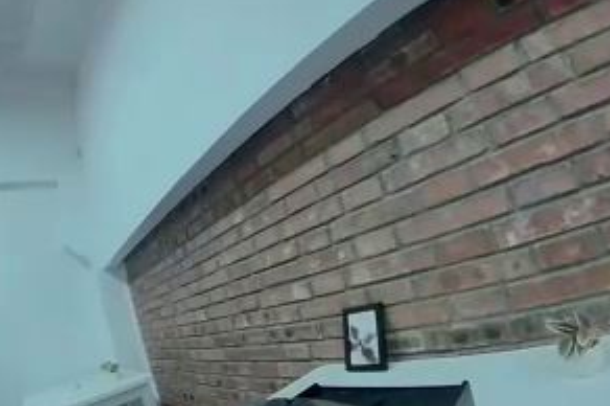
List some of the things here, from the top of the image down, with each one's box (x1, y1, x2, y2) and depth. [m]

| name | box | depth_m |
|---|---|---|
| black picture frame | [343, 303, 389, 373] | 0.701 |
| small beige ornament | [545, 312, 602, 360] | 0.322 |

